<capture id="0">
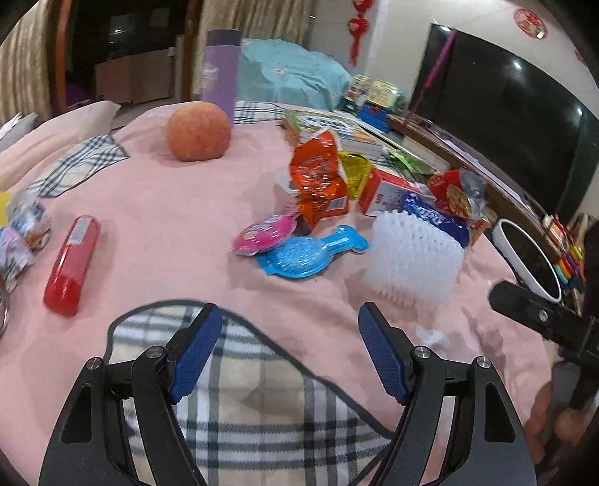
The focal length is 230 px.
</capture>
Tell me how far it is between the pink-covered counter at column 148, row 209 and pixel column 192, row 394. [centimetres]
approximately 18.0 cm
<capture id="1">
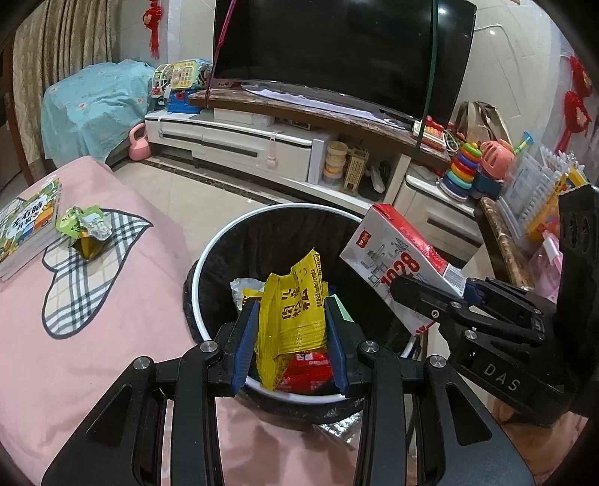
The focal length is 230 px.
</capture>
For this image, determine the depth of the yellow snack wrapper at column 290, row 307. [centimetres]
approximately 10.9 cm
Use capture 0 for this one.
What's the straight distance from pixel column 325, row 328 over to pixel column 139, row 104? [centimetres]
approximately 392.4 cm
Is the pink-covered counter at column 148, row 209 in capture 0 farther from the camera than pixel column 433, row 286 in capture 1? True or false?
true
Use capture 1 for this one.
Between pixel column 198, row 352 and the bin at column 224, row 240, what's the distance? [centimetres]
approximately 15.8 cm
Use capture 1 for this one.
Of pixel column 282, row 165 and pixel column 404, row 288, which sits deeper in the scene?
pixel column 282, row 165
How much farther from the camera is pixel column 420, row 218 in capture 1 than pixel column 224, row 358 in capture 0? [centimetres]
73.1 cm
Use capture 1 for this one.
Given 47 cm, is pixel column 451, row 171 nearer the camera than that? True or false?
false
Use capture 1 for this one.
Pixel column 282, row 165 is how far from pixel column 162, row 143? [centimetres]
approximately 87.1 cm
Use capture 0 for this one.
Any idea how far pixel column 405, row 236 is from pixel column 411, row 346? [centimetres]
approximately 9.0 cm
